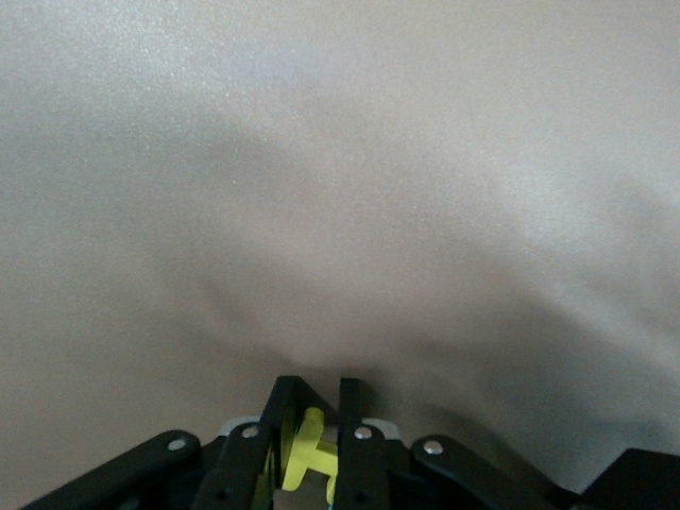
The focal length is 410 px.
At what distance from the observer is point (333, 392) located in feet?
0.516

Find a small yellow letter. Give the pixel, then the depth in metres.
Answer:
(305, 452), 0.142 metres

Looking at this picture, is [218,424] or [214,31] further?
[218,424]

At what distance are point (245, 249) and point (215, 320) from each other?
2.9cm

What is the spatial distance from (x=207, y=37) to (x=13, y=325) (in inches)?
4.84

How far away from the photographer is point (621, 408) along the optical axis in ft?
0.541

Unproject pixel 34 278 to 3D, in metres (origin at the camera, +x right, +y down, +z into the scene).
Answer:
(-0.110, 0.007, 0.145)

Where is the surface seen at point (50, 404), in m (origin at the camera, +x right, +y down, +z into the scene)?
(-0.109, 0.054, 0.152)

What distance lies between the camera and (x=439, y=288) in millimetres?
153

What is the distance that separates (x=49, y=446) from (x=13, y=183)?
3.86 inches

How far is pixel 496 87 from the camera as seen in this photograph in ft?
0.471

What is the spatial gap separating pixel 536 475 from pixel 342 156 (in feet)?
0.490

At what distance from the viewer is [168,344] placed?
151 millimetres

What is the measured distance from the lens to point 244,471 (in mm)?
94

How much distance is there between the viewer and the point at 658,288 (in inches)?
6.22

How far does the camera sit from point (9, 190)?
140 millimetres
